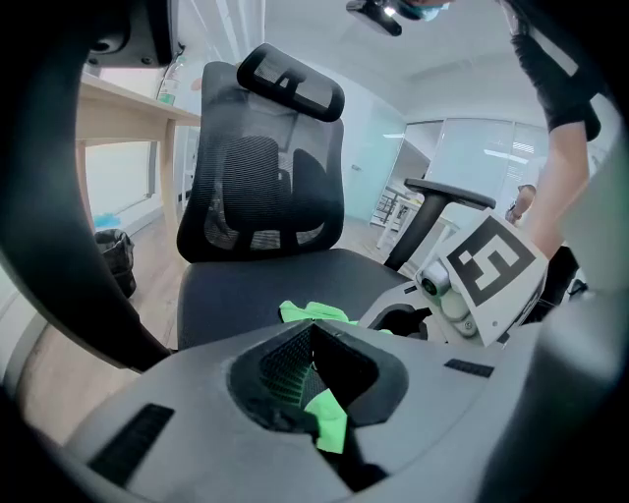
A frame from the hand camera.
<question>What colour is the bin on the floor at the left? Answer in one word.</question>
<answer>Black</answer>
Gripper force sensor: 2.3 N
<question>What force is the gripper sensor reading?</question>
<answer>The gripper force sensor reads 2.3 N.</answer>
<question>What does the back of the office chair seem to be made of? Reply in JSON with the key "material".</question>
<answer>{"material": "mesh"}</answer>
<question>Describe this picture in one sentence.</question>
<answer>A fisheye view from a gripper shows an office chair in a bright room, with some green material near the gripper's jaws and a second device with a square black-and-white marker on the right.</answer>
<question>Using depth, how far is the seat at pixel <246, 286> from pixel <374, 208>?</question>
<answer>approximately 321.9 cm</answer>
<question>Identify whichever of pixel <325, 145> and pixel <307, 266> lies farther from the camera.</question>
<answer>pixel <325, 145></answer>
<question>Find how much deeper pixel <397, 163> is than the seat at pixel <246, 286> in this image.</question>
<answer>approximately 236.4 cm</answer>
